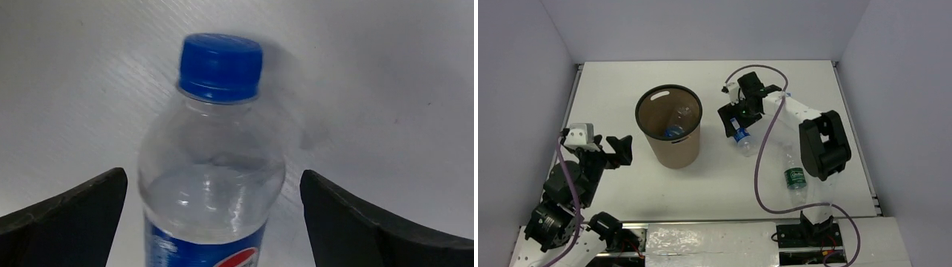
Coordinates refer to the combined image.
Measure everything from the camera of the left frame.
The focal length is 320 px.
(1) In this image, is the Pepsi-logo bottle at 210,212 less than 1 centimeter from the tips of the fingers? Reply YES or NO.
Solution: NO.
